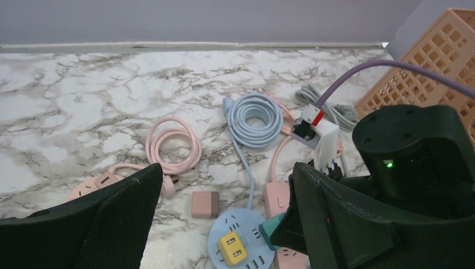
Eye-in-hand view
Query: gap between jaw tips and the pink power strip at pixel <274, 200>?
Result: 30.4 cm
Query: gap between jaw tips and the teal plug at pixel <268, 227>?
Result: 23.3 cm
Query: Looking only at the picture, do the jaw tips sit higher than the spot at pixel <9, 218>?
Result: yes
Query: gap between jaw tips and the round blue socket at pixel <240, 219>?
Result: 27.6 cm
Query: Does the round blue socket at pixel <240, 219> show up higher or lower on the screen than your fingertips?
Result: lower
